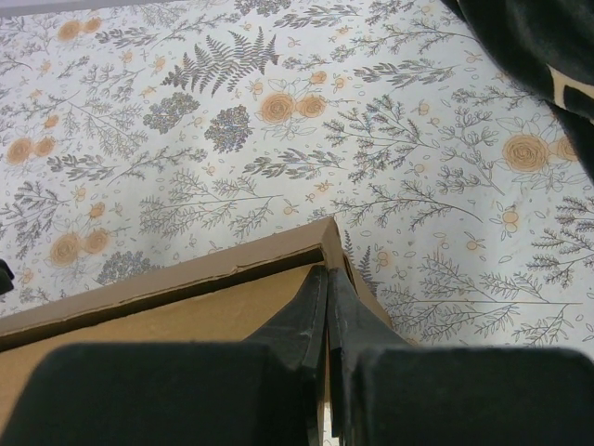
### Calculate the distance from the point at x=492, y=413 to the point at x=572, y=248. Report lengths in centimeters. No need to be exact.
About 36 cm.

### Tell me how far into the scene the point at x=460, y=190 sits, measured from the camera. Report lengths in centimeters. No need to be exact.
About 36 cm.

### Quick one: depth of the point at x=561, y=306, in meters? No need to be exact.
About 0.30 m.

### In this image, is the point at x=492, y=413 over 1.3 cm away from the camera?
Yep.

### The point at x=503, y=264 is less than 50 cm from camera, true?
Yep.

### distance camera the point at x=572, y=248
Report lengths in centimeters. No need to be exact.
About 31 cm.

